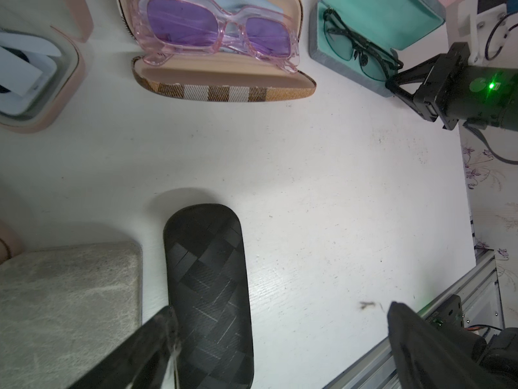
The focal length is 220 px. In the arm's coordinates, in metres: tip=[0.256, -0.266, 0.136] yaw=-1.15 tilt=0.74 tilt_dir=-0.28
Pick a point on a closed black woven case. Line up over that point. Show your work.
Closed black woven case: pixel (207, 287)
Spot straight below the gripper: (228, 267)
Gap right in the image ≈ -0.016 m
Gap up in the image ≈ -0.012 m
Image right, in the arm's axes = (cos(yaw), sin(yaw)) = (cos(-1.15), sin(-1.15)) = (0.408, -0.913)
Image up, in the arm's axes = (-sin(yaw), cos(yaw)) = (0.913, 0.408)
Move = gap right · image right + gap up · image up = -0.016 · (0.408, -0.913) + (-0.012) · (0.913, 0.408) = (-0.017, 0.010) m
Goal = tip + move = (0.256, -0.266) + (-0.017, 0.010) = (0.239, -0.256) m
Length of the move = √((-0.017)² + 0.010²) = 0.01972 m
Lined up to begin with (within 0.02 m)? 0.01972 < 0.02, so yes
